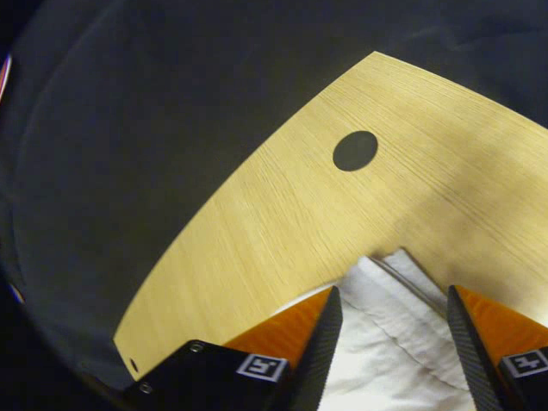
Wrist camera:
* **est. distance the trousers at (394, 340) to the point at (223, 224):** 0.264 m.
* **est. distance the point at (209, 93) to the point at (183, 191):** 0.158 m.
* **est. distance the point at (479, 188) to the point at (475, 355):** 0.169 m.
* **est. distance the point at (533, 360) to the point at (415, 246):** 0.161 m.
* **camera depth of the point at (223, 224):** 0.372 m.
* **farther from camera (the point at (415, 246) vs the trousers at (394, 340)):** The point at (415, 246).
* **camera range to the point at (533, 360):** 0.044 m.
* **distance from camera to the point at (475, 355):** 0.069 m.
